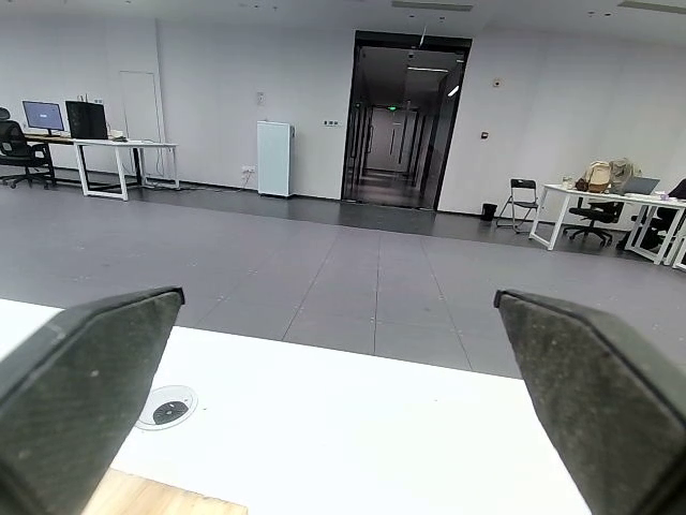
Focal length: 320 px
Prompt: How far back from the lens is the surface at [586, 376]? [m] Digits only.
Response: 0.067

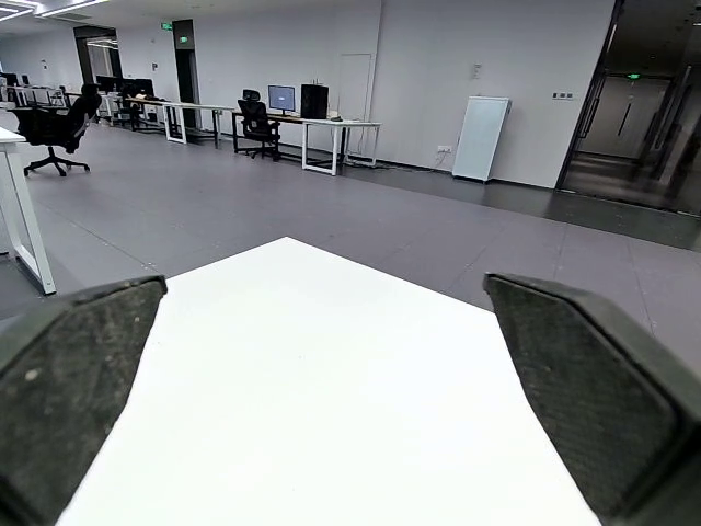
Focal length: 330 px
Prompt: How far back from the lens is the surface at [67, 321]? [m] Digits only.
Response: 0.062

